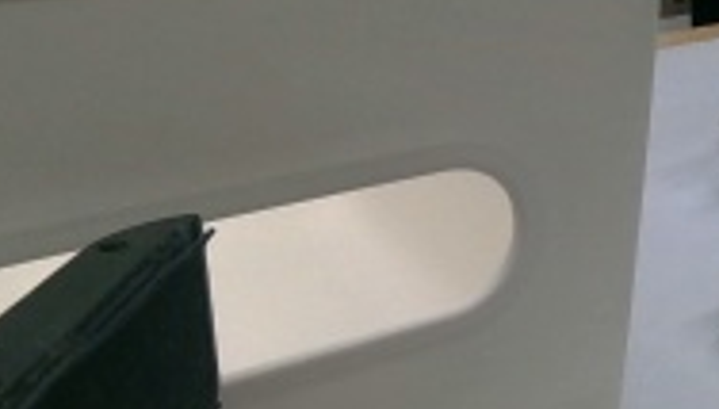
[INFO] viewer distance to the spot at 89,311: 0.074 m
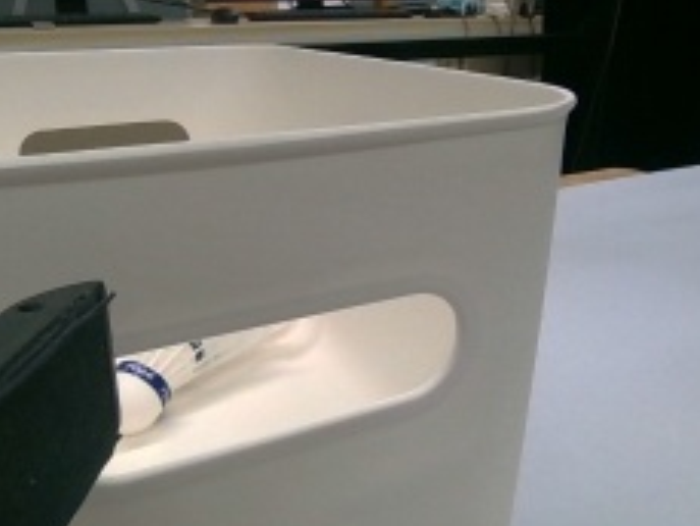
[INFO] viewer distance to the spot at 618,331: 0.362 m
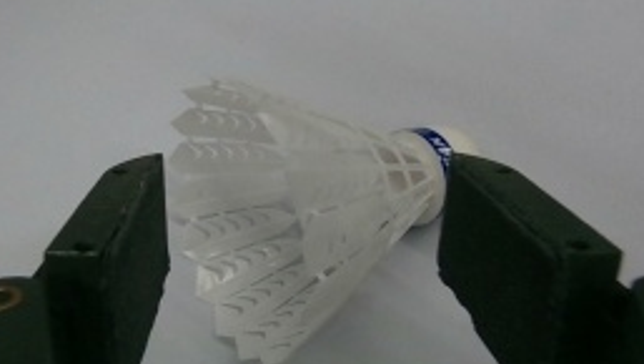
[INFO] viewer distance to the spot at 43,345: 0.055 m
